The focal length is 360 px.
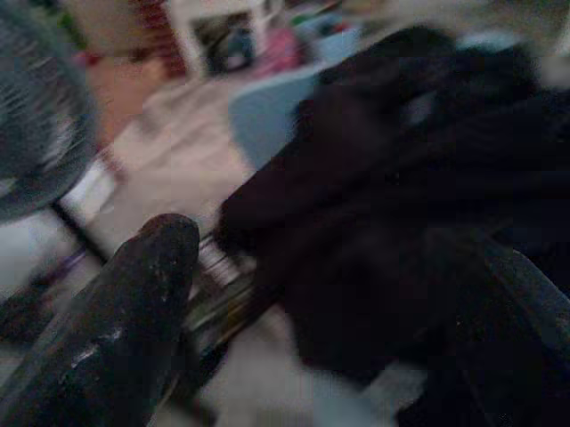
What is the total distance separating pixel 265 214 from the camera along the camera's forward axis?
11.20 inches

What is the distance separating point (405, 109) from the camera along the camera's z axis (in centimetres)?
30.4

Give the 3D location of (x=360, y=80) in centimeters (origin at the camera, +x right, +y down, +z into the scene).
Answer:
(6.3, -11.5, 31.0)

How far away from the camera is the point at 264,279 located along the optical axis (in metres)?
0.279

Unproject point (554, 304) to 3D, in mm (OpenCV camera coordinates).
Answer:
(47, 16, 63)

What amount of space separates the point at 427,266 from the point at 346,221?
0.143 meters

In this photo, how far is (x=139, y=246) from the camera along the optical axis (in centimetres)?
7.6

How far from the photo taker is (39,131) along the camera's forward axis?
43.6 cm

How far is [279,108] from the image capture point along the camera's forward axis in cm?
45.1

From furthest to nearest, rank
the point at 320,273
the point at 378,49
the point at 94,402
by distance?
the point at 378,49 > the point at 320,273 > the point at 94,402

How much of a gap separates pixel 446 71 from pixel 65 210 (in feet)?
1.992

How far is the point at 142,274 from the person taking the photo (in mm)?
71

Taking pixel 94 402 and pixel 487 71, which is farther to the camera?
pixel 487 71

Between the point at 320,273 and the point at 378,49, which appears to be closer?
the point at 320,273

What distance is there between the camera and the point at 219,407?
83.1 cm

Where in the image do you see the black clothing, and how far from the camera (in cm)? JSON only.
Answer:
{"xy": [401, 205], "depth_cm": 23.2}

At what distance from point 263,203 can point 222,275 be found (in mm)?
630

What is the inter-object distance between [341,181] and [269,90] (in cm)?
22.5
